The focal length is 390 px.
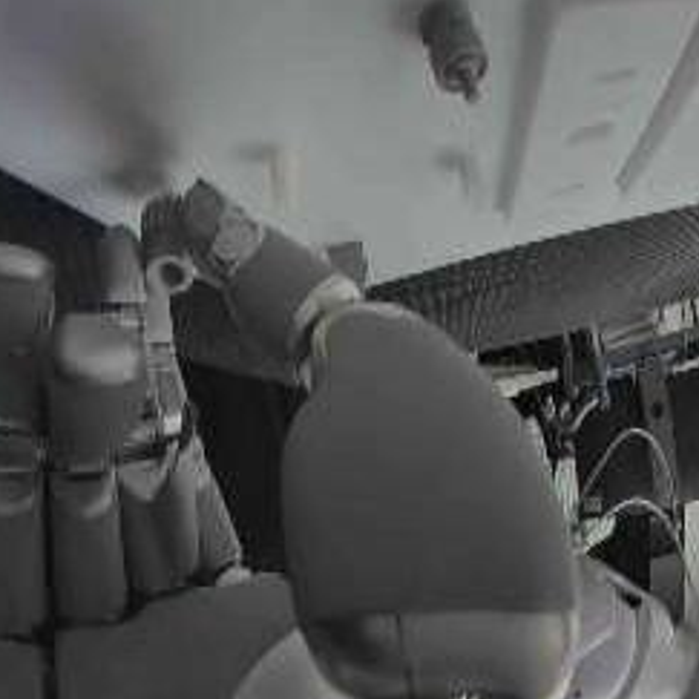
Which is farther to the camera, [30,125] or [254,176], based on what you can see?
[254,176]

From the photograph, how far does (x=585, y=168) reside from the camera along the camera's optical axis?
0.16 m

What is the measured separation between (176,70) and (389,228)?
0.413ft

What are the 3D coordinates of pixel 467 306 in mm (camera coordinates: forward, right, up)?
(366, 113, 32)

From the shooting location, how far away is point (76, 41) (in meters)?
0.06

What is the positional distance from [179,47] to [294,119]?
4.1cm

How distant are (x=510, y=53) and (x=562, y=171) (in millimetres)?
73

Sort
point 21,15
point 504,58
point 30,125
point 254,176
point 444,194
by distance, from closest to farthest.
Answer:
point 21,15 < point 30,125 < point 504,58 < point 254,176 < point 444,194

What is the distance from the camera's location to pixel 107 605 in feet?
0.22

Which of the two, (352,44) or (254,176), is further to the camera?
(254,176)

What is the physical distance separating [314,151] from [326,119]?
0.56 inches

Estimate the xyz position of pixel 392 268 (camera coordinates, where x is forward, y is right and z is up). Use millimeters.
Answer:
(246, 28, 40)

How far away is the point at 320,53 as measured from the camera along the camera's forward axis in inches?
3.56

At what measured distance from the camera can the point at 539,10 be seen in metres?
0.08

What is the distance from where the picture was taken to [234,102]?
0.322 ft

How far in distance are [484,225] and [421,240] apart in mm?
36

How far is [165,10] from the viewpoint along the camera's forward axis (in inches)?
2.62

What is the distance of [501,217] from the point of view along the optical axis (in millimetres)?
199

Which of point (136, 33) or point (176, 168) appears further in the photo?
point (176, 168)

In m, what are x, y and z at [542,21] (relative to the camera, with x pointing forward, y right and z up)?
(0.085, 0.055, 0.067)

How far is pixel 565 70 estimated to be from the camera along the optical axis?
0.10 m

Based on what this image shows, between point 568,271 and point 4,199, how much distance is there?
1.261ft

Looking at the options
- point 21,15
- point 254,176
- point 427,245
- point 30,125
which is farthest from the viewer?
point 427,245
